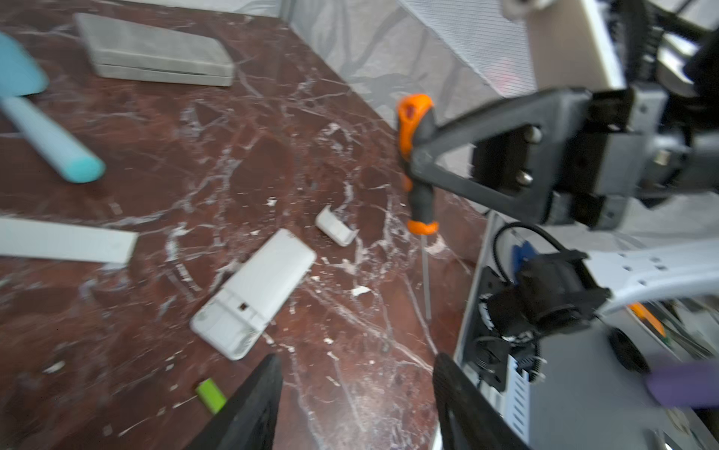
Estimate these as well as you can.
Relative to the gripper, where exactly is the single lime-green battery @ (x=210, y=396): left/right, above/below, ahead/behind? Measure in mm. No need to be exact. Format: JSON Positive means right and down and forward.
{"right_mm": -114, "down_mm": 113, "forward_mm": 59}

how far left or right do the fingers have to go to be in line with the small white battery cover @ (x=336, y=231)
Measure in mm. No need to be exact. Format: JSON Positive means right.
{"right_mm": -27}

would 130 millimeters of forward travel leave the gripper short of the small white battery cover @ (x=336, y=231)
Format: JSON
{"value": true}

